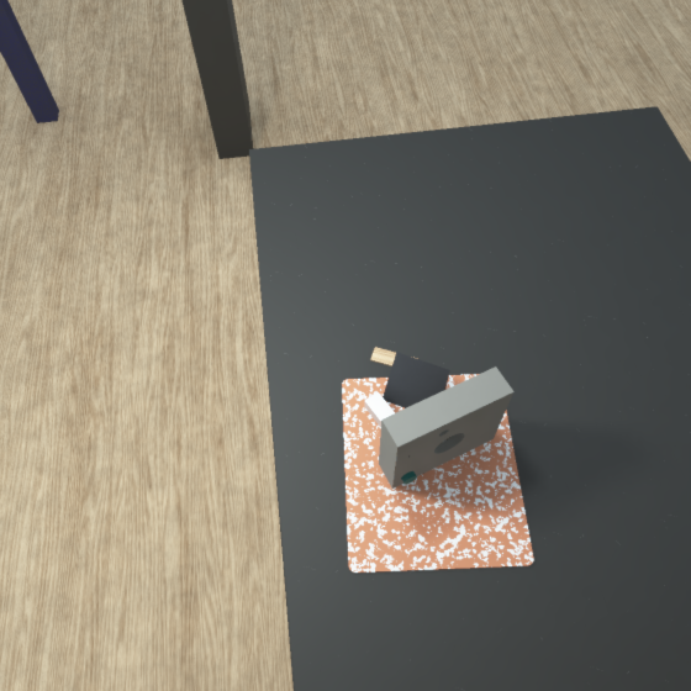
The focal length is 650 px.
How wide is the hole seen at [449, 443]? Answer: 5 cm
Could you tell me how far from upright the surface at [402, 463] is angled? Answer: 0°
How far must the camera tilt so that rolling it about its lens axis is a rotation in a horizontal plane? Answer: 32°
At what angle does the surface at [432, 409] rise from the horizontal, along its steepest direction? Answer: 0°
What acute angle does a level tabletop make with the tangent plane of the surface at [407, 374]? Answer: 44°
